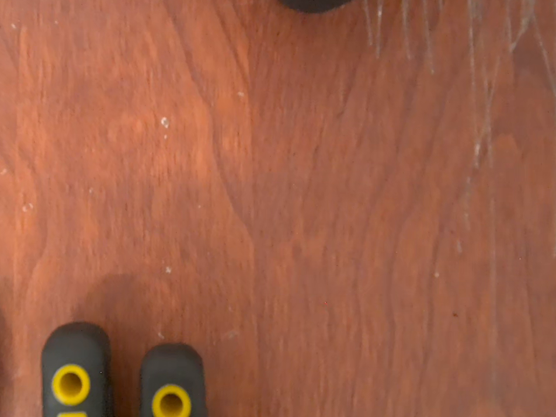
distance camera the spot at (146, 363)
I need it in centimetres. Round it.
Its depth is about 8 centimetres.

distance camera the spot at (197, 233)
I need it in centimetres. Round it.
Its depth is about 10 centimetres.

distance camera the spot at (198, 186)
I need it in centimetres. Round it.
Its depth is about 10 centimetres.

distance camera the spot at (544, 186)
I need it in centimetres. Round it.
Its depth is about 13 centimetres.

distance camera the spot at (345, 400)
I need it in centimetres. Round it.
Its depth is about 10 centimetres.

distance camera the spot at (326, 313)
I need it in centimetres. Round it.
Its depth is about 11 centimetres.

